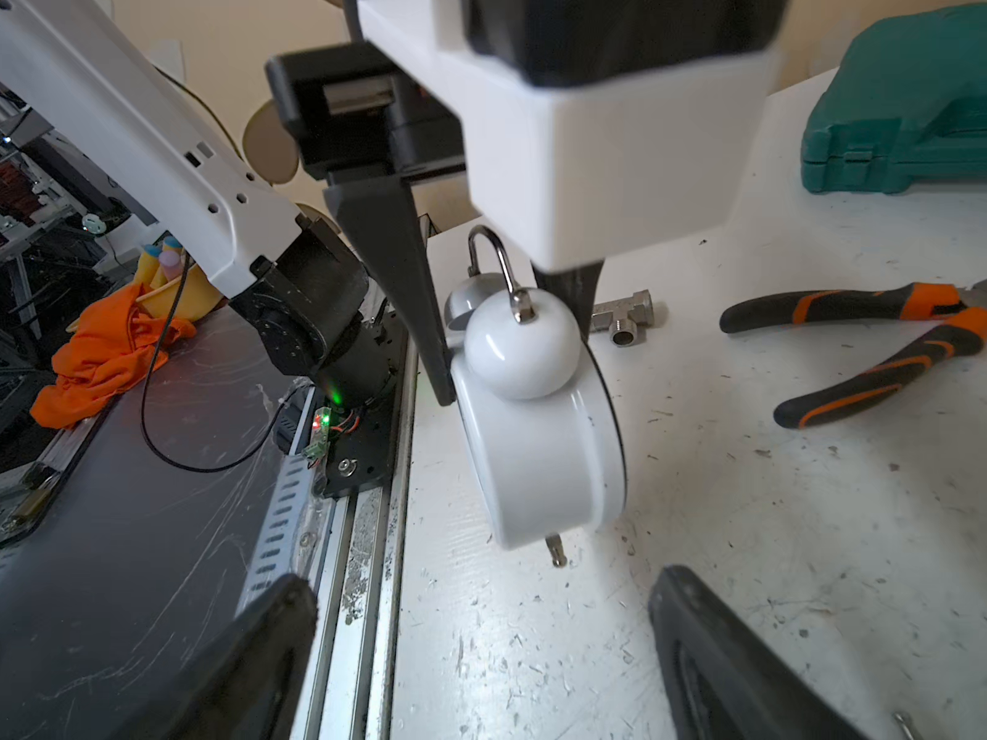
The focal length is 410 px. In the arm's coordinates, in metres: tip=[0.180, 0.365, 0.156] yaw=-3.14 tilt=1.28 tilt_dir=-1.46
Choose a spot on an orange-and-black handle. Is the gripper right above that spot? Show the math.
Orange-and-black handle: pixel (961, 335)
Spot straight below the gripper: (588, 707)
Error right in the picture ≈ 0.225 m
Error up in the picture ≈ 0.135 m
Picture right, in the arm's axes = (cos(yaw), sin(yaw)) = (cos(-3.14), sin(-3.14)) = (-1.000, -0.002)
Picture up, in the arm's axes = (-sin(yaw), cos(yaw)) = (0.002, -1.000)
Move = error right × picture right + error up × picture up = 0.225 × (-1.000, -0.002) + 0.135 × (0.002, -1.000) = (-0.225, -0.135) m
Target = tip + move = (0.180, 0.365) + (-0.225, -0.135) = (-0.045, 0.230) m
Distance to move = √((-0.225)² + (-0.135)²) = 0.262 m
Lined up (within 0.02 m)? 0.262 ≥ 0.02, so no
